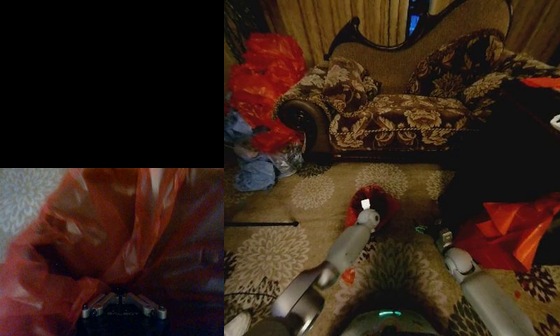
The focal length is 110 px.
Relative to the camera, is the point at 20,221 nearer than the point at 47,180?
Answer:
Yes.
Based on this photo, what's the distance between the point at 20,221 and the point at 37,186 (inches)?
Answer:
5.9
Can you tell how far the point at 21,220 is from the camera (inches)?
Answer:
16.6
Which one is closer to the lens, the point at 37,186 or the point at 9,236, in this image?
Answer:
point at 9,236
What's the camera's distance to the point at 33,192 (inches)?
Answer:
18.9
depth of the point at 9,201
Answer in inches.
Answer:
17.8
